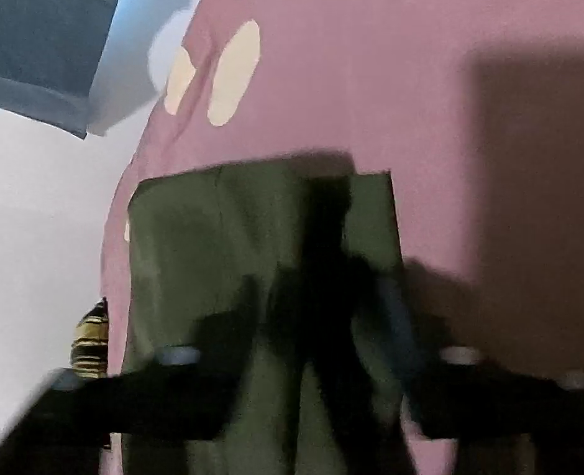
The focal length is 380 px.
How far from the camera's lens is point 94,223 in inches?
52.24

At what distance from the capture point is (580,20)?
0.08 meters

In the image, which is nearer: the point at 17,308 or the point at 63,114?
the point at 63,114

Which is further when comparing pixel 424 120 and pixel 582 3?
pixel 424 120

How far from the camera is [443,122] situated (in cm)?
13.2

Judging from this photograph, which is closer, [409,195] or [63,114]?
[409,195]

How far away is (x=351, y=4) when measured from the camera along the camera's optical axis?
0.622ft

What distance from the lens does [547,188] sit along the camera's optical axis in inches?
3.75

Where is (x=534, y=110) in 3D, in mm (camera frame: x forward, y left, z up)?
(99, -76, 38)

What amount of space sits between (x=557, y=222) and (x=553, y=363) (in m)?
0.04

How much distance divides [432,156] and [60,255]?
146.5cm

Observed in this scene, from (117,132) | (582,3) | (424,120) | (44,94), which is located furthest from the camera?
(117,132)

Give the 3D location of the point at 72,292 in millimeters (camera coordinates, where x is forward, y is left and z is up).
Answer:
(1242, 803, -220)

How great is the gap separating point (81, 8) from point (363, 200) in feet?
2.15

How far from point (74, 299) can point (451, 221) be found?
1.42 m

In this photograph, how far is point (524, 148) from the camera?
0.337 ft

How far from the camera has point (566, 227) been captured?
3.51 inches

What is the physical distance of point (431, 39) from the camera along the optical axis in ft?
0.45

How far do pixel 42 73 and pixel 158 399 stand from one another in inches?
31.57

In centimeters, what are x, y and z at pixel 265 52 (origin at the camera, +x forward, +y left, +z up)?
(27.4, 2.2, 14.2)

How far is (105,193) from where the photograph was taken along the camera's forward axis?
3.842ft

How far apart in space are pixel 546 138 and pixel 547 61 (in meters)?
0.03

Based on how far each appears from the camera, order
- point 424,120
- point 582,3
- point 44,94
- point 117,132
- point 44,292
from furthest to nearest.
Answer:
1. point 44,292
2. point 117,132
3. point 44,94
4. point 424,120
5. point 582,3
